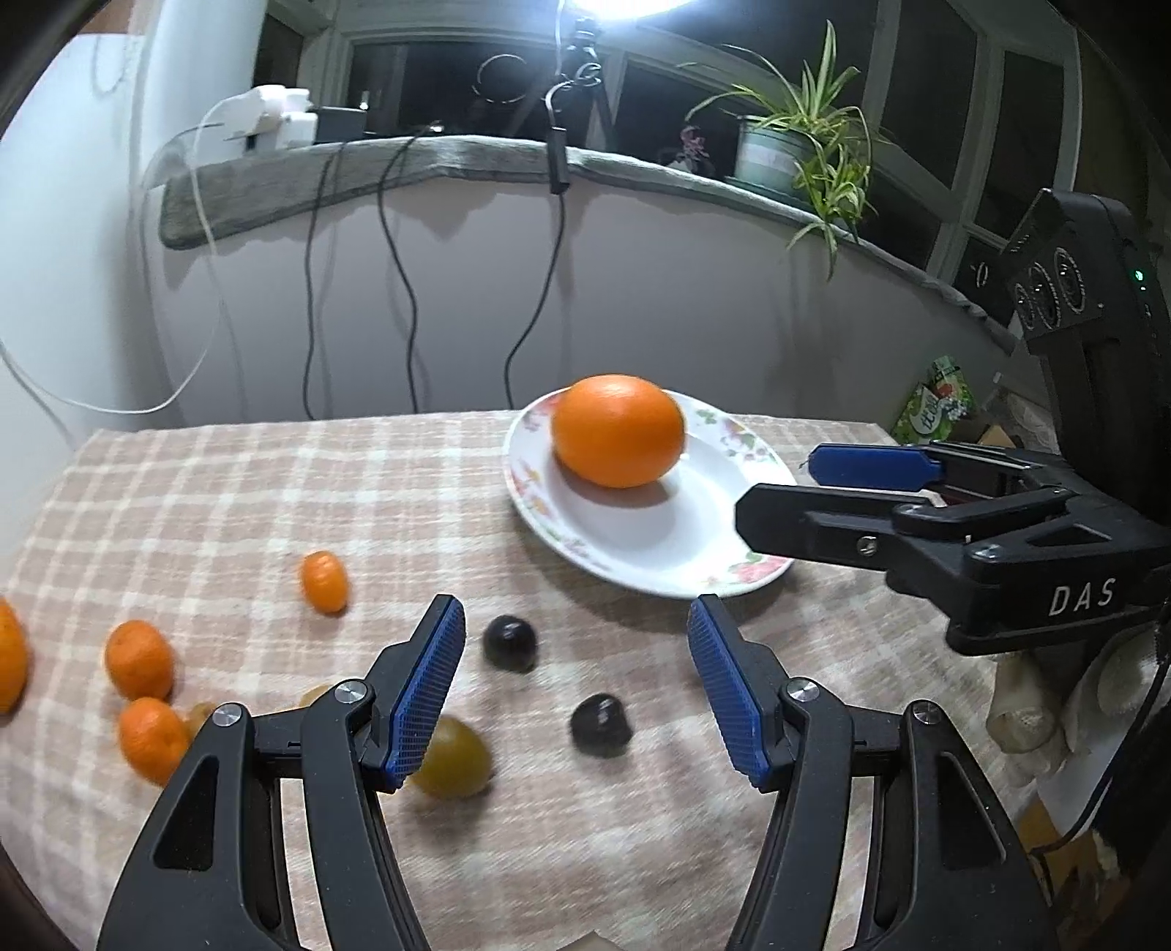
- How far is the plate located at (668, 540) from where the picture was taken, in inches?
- 9.8 inches
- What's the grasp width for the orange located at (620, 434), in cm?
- 7.4 centimetres
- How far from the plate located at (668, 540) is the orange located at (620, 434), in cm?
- 6.6 centimetres
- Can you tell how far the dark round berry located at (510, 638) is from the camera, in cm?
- 17.2 centimetres
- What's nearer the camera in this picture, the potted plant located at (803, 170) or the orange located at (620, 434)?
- The orange
